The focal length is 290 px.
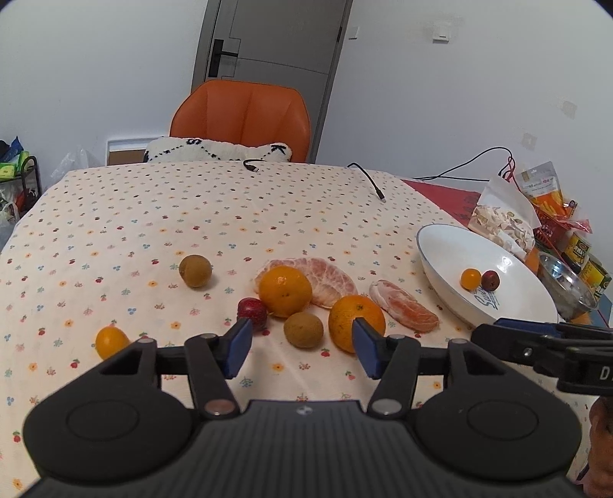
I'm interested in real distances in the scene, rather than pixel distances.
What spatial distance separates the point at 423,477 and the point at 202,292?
0.703 ft

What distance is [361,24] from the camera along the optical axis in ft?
4.259

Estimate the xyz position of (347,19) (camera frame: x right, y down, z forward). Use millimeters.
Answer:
(285, -1558, 1379)

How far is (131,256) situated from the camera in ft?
0.778

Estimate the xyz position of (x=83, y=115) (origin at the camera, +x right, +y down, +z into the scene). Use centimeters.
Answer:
(-125.7, -80.0, 111.1)

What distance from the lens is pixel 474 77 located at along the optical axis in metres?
0.797

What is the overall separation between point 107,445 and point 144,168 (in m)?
0.496

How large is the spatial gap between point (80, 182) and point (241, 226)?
304 millimetres

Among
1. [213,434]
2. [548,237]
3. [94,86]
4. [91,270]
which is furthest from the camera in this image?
[94,86]

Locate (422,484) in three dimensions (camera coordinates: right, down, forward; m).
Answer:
(0.021, 0.040, 0.035)

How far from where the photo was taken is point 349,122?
155.4 cm

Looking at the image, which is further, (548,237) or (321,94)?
(321,94)

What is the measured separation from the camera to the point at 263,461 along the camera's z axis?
0.043 metres

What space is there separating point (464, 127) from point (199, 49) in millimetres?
1412

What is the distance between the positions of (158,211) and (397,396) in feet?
1.096

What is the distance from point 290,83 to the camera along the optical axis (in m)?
1.562

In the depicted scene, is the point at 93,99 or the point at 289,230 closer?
the point at 289,230

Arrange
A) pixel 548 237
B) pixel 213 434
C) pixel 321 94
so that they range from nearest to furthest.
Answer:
1. pixel 213 434
2. pixel 548 237
3. pixel 321 94

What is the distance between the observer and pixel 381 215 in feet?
1.429

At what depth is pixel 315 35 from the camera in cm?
140.7

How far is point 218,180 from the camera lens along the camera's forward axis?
0.428 metres

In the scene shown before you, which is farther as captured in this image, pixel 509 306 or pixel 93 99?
pixel 93 99

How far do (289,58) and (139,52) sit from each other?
90.7cm
